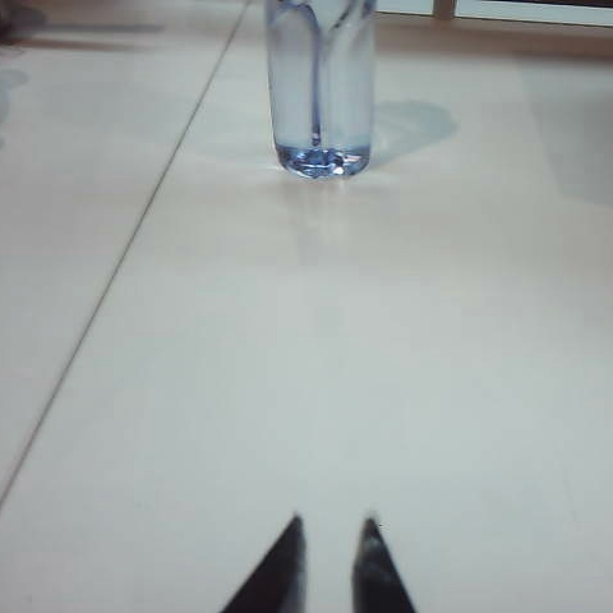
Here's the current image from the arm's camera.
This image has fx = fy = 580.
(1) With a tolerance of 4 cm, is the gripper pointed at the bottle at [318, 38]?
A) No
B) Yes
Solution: A)
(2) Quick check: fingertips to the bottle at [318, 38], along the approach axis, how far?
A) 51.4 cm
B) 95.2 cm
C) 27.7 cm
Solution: C)
